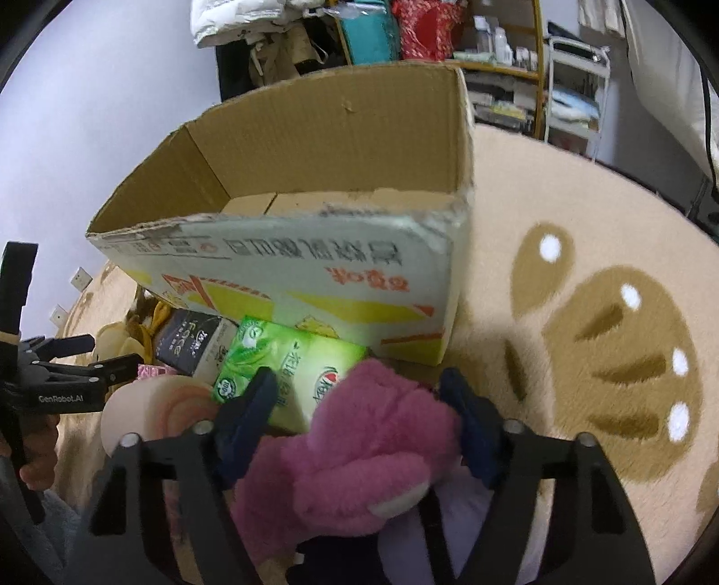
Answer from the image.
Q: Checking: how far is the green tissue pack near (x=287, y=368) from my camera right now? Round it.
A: 13cm.
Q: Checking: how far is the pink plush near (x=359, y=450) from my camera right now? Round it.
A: 7cm.
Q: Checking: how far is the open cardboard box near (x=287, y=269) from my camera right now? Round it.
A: 9cm.
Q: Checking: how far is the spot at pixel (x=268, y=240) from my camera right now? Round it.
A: 8cm.
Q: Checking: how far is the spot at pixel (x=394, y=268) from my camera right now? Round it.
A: 7cm.
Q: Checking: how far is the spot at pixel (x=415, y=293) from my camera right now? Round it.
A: 8cm.
